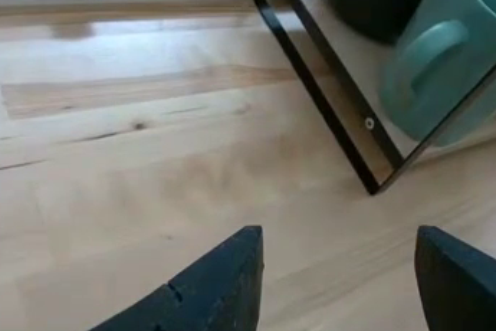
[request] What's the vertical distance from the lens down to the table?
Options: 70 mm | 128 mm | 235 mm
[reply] 235 mm
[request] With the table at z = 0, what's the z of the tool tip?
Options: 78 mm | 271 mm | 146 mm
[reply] 146 mm
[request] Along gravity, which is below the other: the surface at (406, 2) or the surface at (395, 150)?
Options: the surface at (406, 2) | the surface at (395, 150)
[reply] the surface at (395, 150)
